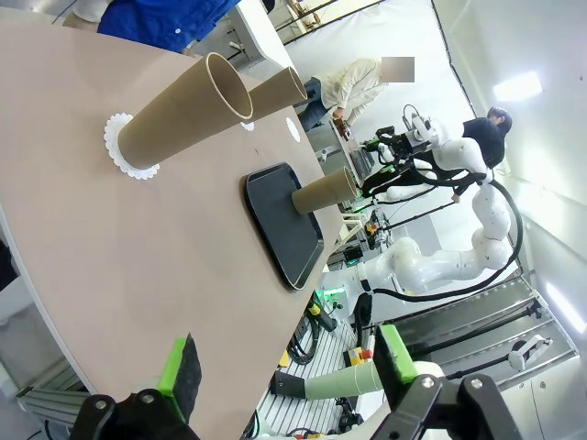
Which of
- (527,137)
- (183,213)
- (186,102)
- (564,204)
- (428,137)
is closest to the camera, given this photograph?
(186,102)

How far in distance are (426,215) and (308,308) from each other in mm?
2030

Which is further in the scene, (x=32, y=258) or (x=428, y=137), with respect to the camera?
(x=428, y=137)

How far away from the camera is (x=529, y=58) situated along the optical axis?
212.3cm

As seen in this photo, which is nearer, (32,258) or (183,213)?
(32,258)

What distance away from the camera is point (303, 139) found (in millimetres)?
1218

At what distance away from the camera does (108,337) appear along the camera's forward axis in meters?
0.273

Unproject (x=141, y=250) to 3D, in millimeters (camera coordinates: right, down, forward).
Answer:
(-173, 31, 356)

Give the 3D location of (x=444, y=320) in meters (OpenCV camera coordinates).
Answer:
(2.058, 1.304, 4.035)

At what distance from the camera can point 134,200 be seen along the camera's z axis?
0.370 meters

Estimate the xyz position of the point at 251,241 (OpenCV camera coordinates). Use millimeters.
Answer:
(-72, 32, 599)

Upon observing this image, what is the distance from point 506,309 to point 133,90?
4480 millimetres

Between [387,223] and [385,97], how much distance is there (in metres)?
1.289

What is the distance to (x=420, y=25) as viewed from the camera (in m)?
2.667

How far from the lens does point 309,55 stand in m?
2.939

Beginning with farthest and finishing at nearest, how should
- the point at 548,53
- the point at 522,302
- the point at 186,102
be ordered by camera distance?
1. the point at 522,302
2. the point at 548,53
3. the point at 186,102

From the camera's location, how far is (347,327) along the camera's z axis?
135.3 centimetres

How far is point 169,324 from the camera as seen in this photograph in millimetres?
354

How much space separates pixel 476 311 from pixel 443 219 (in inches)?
59.80

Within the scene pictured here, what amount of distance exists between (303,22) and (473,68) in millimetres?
2202

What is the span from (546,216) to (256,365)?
3.851 metres

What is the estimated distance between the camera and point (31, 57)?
26.0 centimetres

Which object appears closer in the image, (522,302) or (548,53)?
(548,53)
